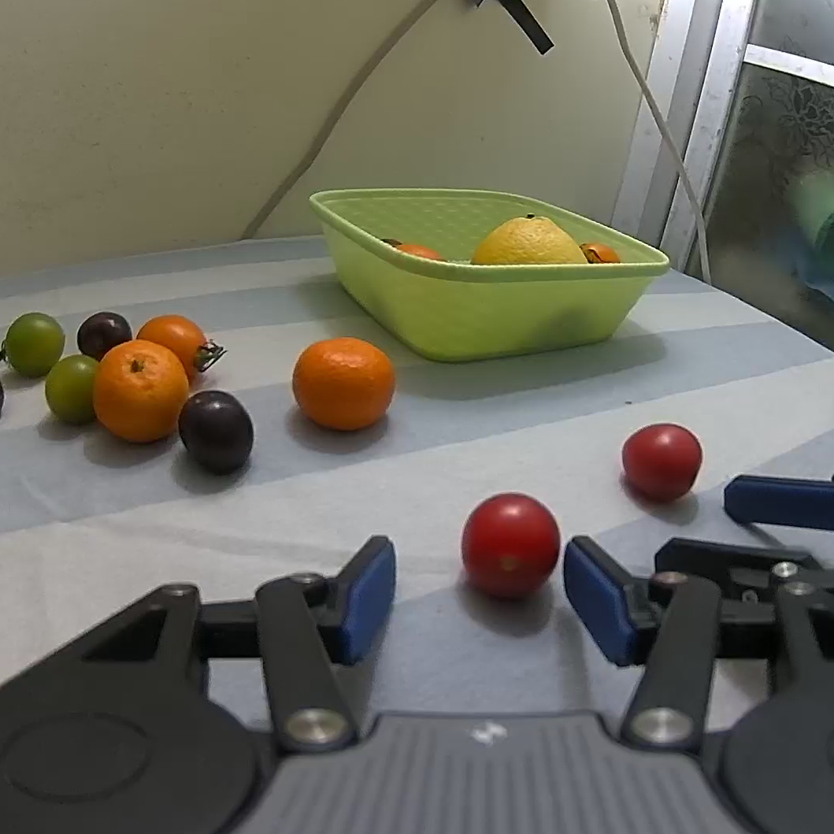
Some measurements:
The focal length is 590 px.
- Find the true width of the orange fruit seen at <345, 379>.
1) 4 centimetres
2) 2 centimetres
- 1
- Depth to the orange fruit seen at <345, 379>, please.
1) 14 centimetres
2) 20 centimetres
3) 10 centimetres
4) 7 centimetres
- 2
- Measure the straight-line distance from the light green plastic basket seen at <450, 312> to the green fruit seen at <34, 340>.
1) 19 centimetres
2) 11 centimetres
3) 3 centimetres
4) 6 centimetres
- 1
